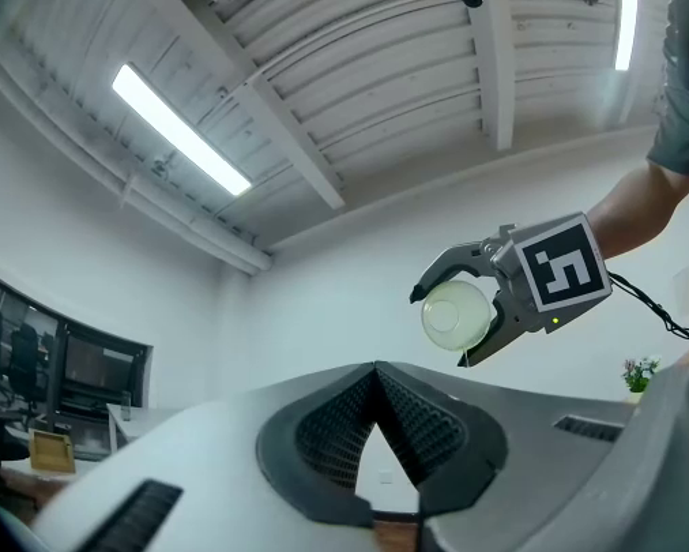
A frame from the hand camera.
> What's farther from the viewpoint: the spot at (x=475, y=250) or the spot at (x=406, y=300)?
the spot at (x=406, y=300)
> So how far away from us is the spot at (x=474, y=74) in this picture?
2.6 feet
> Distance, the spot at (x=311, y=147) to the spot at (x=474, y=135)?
4.4 feet
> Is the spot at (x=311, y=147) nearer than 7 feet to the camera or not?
yep
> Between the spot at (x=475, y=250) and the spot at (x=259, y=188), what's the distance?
6.6 feet
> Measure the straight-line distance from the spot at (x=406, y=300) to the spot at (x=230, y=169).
4.6 feet
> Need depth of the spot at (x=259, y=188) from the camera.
5.8 feet
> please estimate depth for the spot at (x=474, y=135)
4.0 feet
